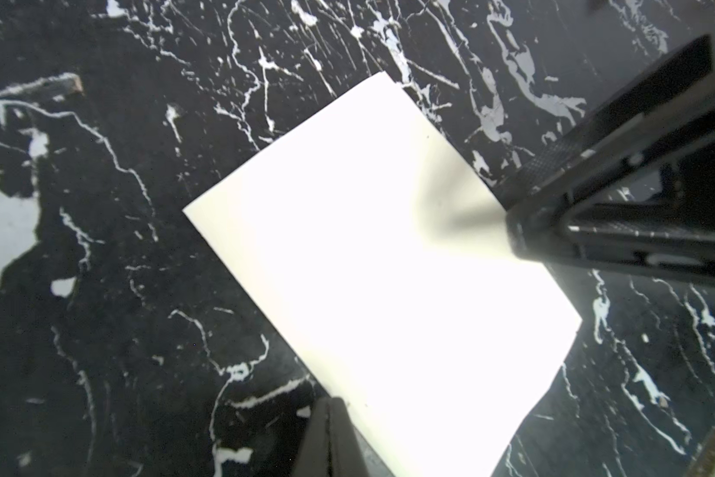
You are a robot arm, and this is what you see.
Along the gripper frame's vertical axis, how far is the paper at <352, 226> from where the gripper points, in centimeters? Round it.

Up: 4 cm.

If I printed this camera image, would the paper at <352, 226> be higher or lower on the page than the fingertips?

Higher.

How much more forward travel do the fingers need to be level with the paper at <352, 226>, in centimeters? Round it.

4 cm.

